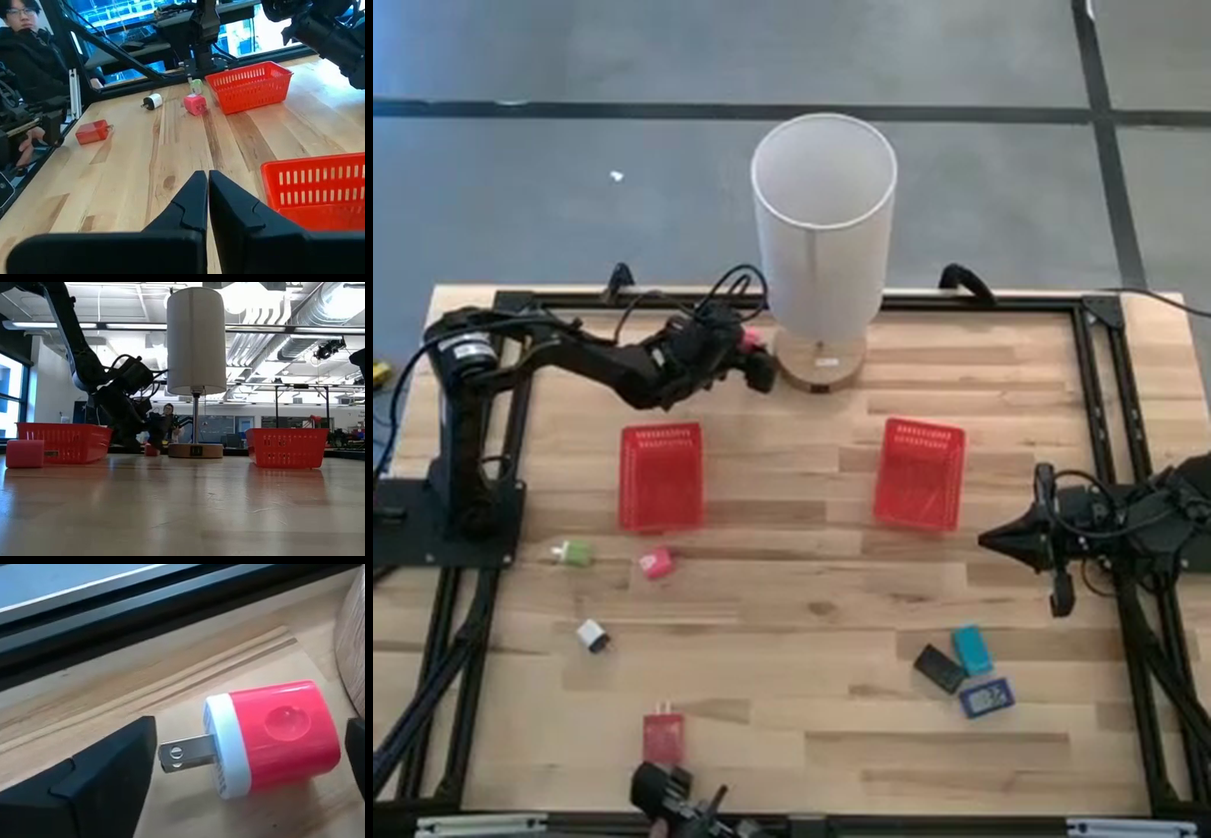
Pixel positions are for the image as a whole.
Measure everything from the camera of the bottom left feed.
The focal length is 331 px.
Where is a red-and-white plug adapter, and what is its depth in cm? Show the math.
Location: (270, 741)
Edges: (161, 761), (333, 721)
Span in the image = √((333 − 161)² + (761 − 721)²) = 177 px
True span ≈ 5.1 cm
Distance = focal length × true span / span in the image = 331 × 5.1 / 177 = 9.5 cm
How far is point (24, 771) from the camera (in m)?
0.110
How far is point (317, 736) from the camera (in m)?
0.092
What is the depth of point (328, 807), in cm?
10.7
